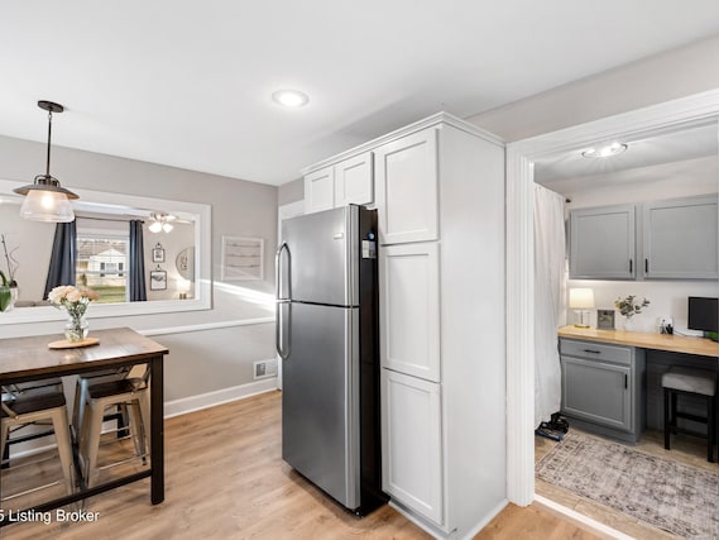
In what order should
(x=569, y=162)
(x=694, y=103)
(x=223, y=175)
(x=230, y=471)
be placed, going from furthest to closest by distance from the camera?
(x=223, y=175)
(x=569, y=162)
(x=230, y=471)
(x=694, y=103)

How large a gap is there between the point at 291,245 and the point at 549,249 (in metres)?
2.24

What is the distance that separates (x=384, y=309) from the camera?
2087 millimetres

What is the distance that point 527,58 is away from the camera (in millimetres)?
1702

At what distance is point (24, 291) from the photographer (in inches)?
131

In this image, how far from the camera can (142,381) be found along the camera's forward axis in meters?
2.41

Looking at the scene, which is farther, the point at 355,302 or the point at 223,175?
the point at 223,175

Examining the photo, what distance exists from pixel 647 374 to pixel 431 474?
265cm

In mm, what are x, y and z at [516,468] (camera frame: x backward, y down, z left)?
(-2148, 1202, -950)

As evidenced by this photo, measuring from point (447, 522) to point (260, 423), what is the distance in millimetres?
2079

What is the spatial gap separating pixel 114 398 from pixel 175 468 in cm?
74

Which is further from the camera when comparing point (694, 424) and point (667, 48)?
point (694, 424)

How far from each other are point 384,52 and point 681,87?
4.43 ft

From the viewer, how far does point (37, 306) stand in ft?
9.94

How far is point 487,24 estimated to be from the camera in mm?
1463

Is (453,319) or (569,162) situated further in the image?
(569,162)

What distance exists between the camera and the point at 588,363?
10.3 ft

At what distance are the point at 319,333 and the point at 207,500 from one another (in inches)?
49.0

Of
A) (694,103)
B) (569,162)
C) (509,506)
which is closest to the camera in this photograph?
(694,103)

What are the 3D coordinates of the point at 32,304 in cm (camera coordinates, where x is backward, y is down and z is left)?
(-320, 30, 292)

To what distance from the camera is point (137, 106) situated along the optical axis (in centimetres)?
222

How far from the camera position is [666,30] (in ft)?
4.88

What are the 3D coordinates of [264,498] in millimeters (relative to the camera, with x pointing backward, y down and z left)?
(-2221, 1423, 590)
